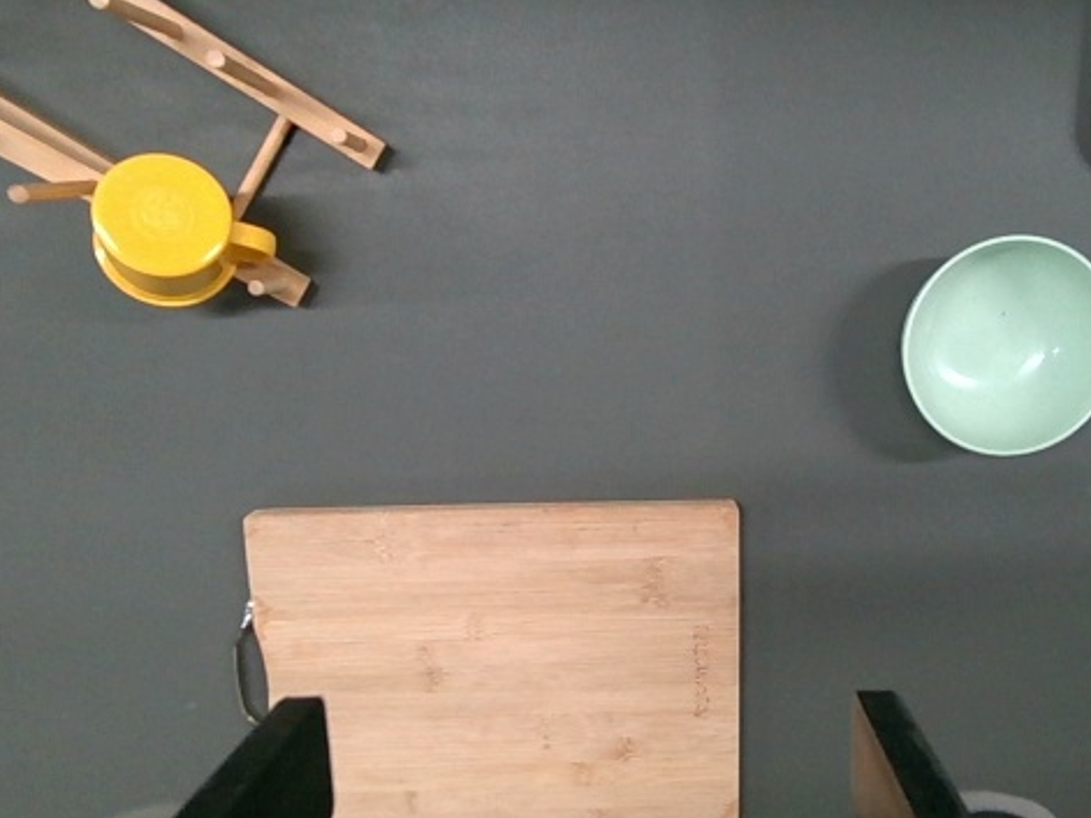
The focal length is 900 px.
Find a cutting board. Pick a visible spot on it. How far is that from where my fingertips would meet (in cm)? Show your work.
Where the fingertips would meet: pixel (594, 752), depth ~ 16.4 cm
Cutting board: pixel (522, 663), depth ~ 61.4 cm
Forward = object depth - fingertip depth = 61.4 - 16.4 = 45.0 cm
Right of the fingertips ~ -7.8 cm
Down from the fingertips ~ 11.0 cm
Total distance = sqrt(forward**2 + right**2 + down**2) = sqrt(45.0**2 + (-7.8)**2 + 11.0**2) = 47.0 cm
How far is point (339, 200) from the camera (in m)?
0.571
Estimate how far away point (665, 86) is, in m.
0.563
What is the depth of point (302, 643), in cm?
60.9
